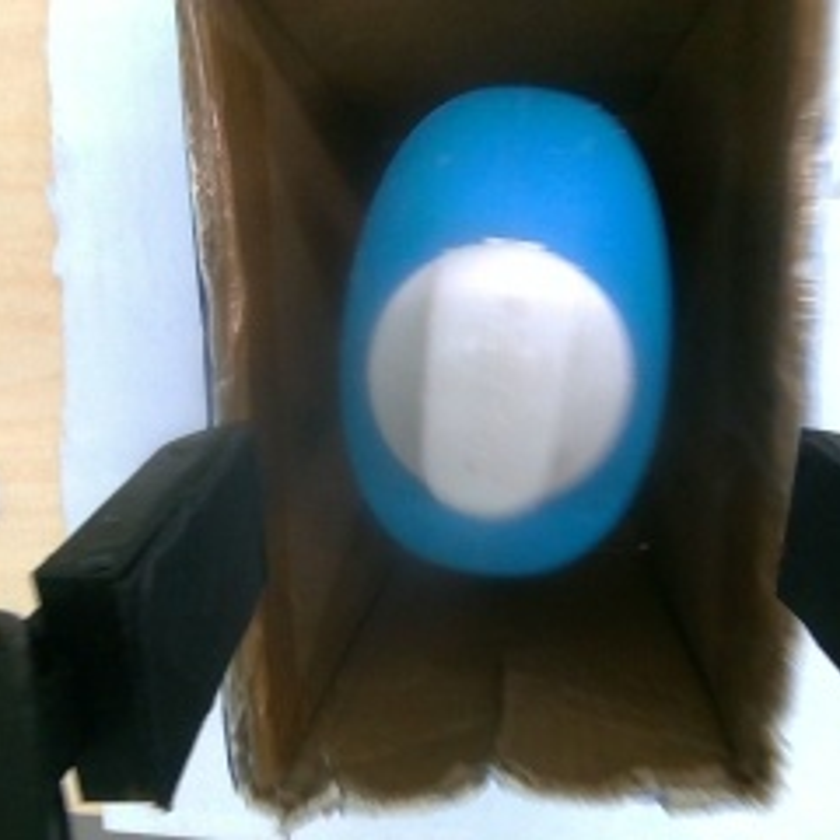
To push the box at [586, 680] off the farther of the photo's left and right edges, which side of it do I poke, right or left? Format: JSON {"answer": "right"}
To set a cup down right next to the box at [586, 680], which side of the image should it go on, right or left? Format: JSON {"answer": "right"}
